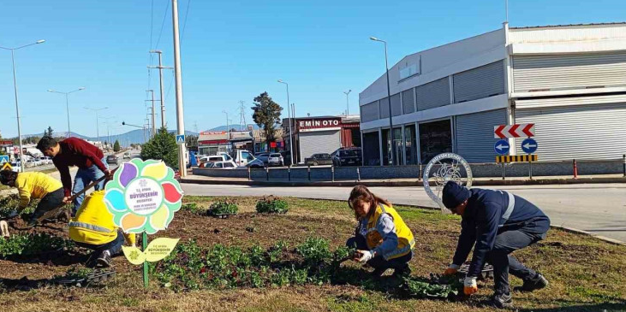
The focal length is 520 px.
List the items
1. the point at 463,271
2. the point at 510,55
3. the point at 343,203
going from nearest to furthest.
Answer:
the point at 463,271, the point at 343,203, the point at 510,55

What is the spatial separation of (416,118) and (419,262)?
108 feet

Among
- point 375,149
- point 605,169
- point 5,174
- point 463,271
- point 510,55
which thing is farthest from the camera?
point 375,149

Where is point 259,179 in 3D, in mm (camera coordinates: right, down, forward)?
(-3479, 1489, 33186)

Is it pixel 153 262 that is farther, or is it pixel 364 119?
pixel 364 119

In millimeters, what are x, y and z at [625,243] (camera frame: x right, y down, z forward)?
(4964, 1389, 8381)

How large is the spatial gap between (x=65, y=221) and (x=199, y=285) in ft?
15.9

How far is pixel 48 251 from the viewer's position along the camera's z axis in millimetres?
6689

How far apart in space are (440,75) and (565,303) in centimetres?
3116

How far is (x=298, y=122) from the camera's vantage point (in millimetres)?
58611

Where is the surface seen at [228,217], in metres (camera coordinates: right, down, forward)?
(-1.69, 1.23, 10.23)

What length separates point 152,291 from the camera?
508 cm

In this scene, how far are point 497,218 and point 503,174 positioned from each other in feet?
63.5

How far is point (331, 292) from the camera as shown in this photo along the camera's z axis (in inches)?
207

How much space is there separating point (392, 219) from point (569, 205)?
10391 millimetres

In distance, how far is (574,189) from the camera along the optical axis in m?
19.1

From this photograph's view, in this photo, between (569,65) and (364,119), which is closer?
(569,65)

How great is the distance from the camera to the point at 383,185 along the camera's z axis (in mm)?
24972

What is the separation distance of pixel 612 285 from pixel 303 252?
3417 mm

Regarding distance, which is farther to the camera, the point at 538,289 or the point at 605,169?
the point at 605,169

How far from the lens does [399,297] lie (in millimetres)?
5115

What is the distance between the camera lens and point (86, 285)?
525 centimetres

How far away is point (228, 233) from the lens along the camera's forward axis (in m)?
8.19
